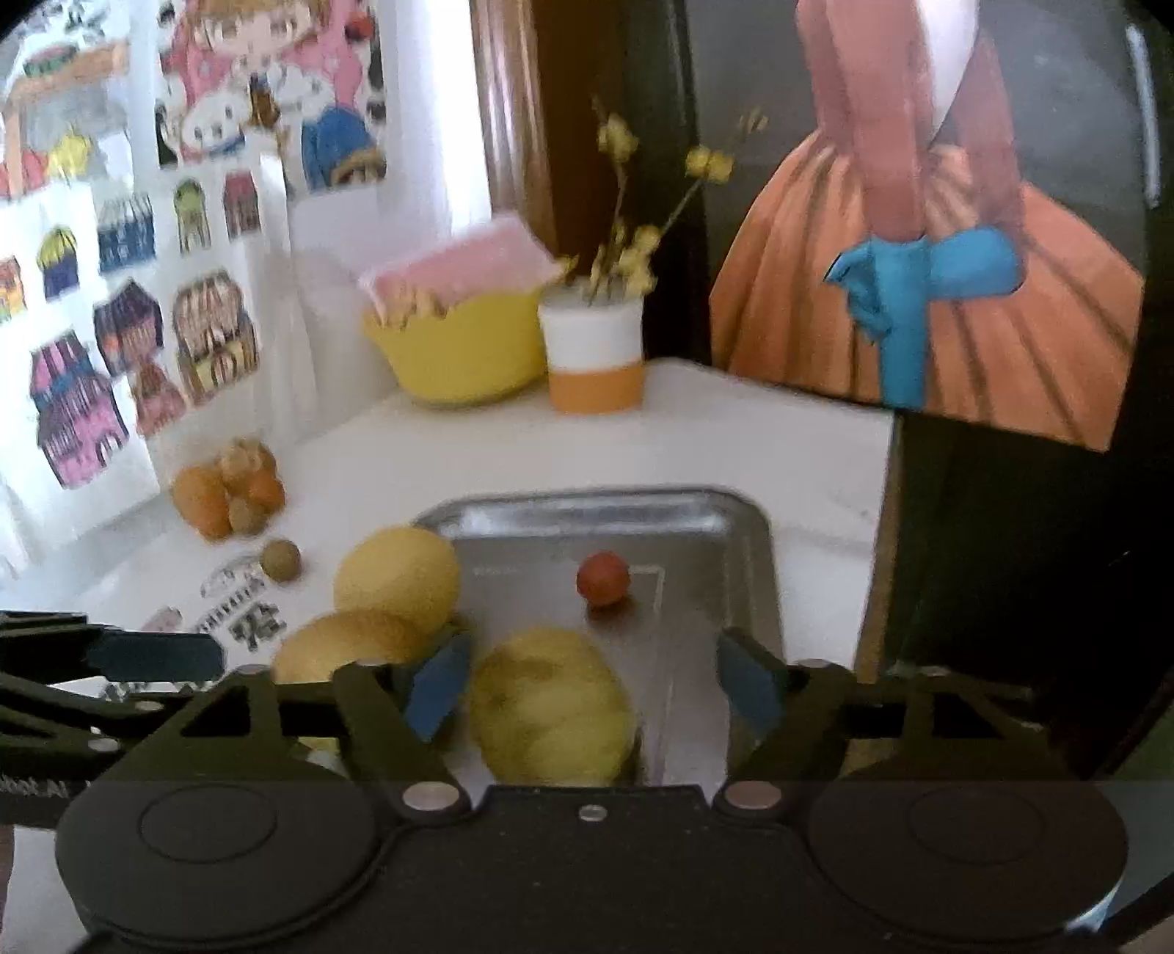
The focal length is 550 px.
[request] Am I right that the small red fruit seen at [604, 578] is wider than 10 millimetres? (Y/N)
[reply] Y
[request] Which of the small red fruit seen at [604, 578] and the steel tray seen at [588, 508] is at the front, depth-wise?
[reply] small red fruit
[request] Report the depth value at the round yellow fruit seen at [397, 580]. In mm, please. Digits only.
[reply] 221
